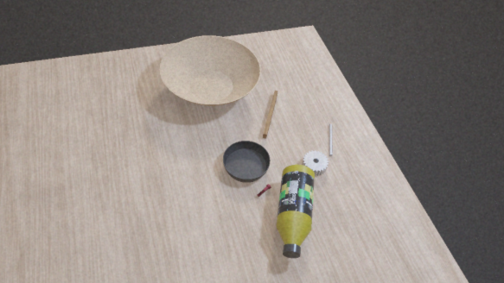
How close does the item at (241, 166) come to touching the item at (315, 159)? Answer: ~67 millimeters
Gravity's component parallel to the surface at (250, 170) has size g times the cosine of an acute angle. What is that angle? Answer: ~90 degrees
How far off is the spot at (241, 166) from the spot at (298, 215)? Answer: ~177 millimeters
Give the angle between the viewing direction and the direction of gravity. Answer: ~38 degrees
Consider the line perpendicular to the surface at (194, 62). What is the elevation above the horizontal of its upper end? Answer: ~53 degrees
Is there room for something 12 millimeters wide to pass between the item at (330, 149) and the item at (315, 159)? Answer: yes
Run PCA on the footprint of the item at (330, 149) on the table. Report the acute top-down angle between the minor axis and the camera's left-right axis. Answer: ~1 degree
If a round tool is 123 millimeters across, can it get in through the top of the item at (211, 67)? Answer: yes
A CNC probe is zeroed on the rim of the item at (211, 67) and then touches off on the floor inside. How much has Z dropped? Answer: ~53 millimeters
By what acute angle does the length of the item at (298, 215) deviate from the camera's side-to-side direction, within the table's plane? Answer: ~82 degrees
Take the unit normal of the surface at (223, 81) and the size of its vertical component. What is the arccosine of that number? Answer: ~0 degrees
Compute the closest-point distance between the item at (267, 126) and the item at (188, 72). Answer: ~52 millimeters
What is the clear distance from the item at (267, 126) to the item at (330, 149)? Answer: ~125 millimeters
